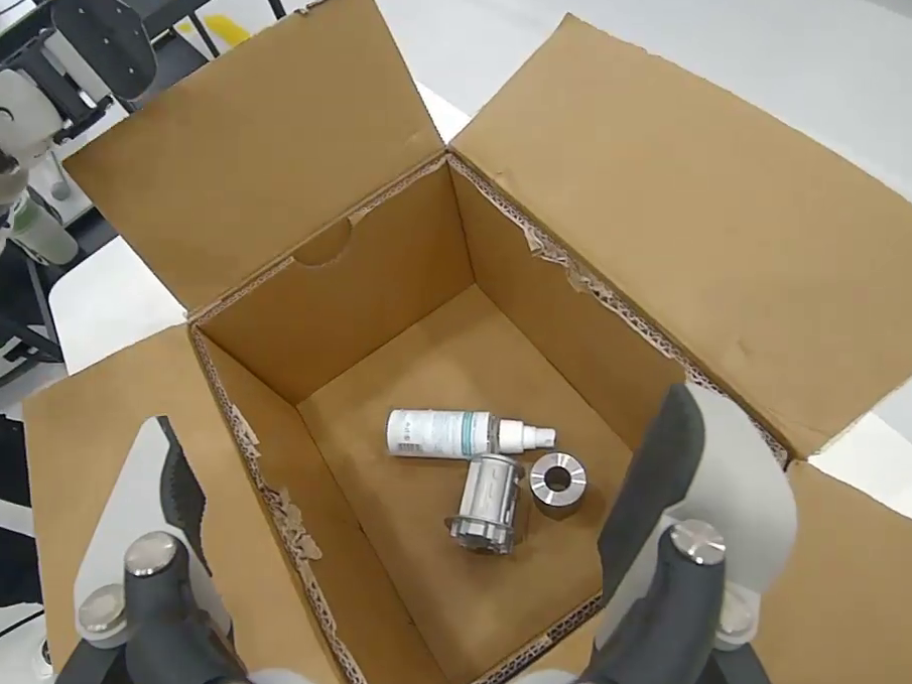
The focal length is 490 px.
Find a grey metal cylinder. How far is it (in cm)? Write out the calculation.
Pixel: (483, 524)
Edges: (479, 550), (491, 453)
Span in pixels = sqrt((491 - 479)**2 + (550 - 453)**2) = 98 px
Actual span ~ 6.9 cm
Depth = focal length * actual span / span in pixels = 490 * 6.9 / 98 = 34.5 cm
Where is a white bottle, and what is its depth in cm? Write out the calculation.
Pixel: (415, 432)
Edges: (386, 433), (555, 436)
Span in pixels = sqrt((555 - 386)**2 + (436 - 433)**2) = 169 px
Actual span ~ 13.5 cm
Depth = focal length * actual span / span in pixels = 490 * 13.5 / 169 = 39.1 cm
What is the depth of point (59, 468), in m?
0.31
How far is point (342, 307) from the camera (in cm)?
42.6
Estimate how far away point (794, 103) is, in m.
1.28
